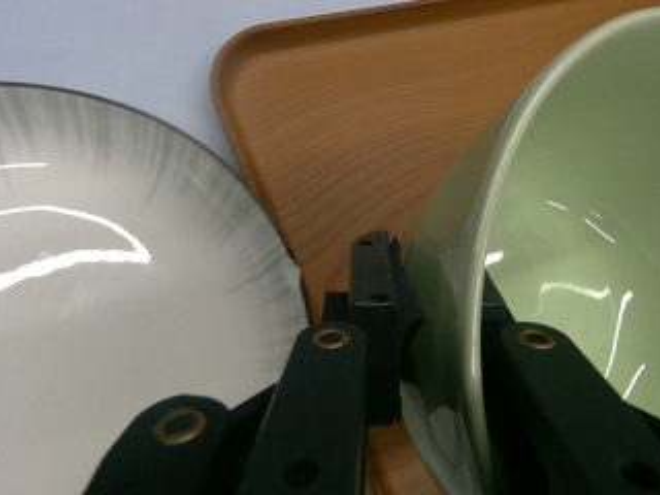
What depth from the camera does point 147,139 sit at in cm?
16.3

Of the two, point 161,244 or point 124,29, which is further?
point 124,29

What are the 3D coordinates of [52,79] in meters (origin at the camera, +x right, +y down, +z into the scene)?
(-0.108, -0.066, 0.183)

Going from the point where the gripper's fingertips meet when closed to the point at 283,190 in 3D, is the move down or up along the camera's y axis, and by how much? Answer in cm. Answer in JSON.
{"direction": "up", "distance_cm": 3.2}

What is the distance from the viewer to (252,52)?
204 millimetres

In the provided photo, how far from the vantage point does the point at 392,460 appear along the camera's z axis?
169 millimetres

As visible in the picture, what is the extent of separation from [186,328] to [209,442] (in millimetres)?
114

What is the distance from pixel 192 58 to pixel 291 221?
85 millimetres

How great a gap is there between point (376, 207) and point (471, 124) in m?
0.073

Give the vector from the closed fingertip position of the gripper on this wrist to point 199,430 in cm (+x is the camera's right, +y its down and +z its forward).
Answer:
(-3.5, 1.6, -5.4)

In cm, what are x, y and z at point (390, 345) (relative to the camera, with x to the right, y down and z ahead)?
(1.1, 1.7, 7.7)

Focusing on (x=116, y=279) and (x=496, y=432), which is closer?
(x=496, y=432)

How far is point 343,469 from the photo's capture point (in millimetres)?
48

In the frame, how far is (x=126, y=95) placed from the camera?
18.8 cm

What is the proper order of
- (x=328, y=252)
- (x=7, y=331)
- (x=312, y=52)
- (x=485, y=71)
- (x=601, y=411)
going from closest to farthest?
1. (x=601, y=411)
2. (x=7, y=331)
3. (x=328, y=252)
4. (x=312, y=52)
5. (x=485, y=71)

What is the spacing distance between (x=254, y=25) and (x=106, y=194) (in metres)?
0.098

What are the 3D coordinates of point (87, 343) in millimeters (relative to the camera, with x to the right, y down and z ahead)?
(-82, 33, 157)

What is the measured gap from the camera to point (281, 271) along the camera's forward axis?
0.158m

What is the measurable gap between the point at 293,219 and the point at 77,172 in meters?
0.080

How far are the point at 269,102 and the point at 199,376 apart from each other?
119mm

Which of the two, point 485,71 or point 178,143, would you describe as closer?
point 178,143

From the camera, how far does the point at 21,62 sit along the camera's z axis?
0.182 meters

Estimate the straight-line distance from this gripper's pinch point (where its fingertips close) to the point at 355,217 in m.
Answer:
0.086

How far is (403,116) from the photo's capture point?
0.710 feet

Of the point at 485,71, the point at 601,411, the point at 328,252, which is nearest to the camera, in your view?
the point at 601,411

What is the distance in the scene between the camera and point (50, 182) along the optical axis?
166 mm

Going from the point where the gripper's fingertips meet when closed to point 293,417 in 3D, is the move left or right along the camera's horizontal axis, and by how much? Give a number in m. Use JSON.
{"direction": "left", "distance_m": 0.023}
